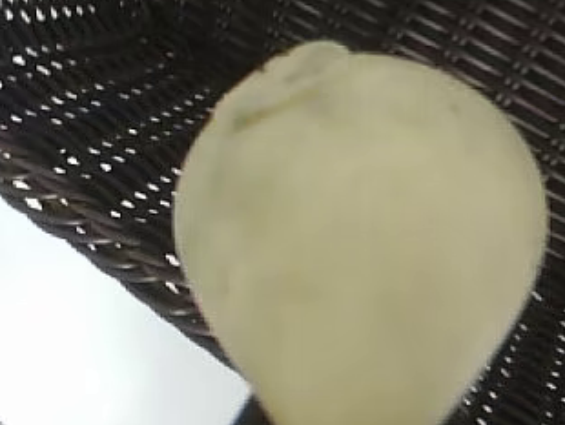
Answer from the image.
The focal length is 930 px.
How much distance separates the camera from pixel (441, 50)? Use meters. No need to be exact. 0.31 meters
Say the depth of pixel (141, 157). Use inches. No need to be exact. 11 inches
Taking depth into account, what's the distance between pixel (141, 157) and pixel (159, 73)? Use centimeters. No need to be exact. 5 centimeters
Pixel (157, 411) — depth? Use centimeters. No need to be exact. 37 centimeters
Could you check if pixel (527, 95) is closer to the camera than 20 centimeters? No
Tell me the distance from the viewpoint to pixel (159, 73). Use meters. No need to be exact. 0.33 meters
